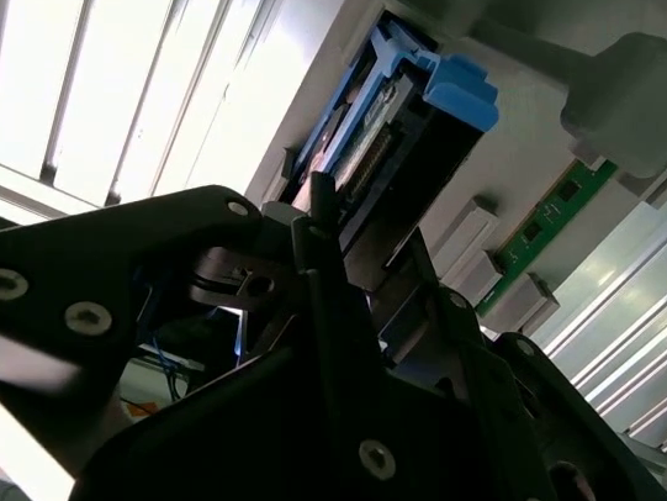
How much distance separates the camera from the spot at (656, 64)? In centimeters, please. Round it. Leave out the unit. 12
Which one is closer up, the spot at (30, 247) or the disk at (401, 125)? spot at (30, 247)
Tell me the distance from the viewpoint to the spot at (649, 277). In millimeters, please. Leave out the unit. 327
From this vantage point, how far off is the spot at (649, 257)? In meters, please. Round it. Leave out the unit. 0.32
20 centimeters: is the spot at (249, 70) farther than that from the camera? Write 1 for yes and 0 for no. 1
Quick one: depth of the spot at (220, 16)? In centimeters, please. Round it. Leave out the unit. 24
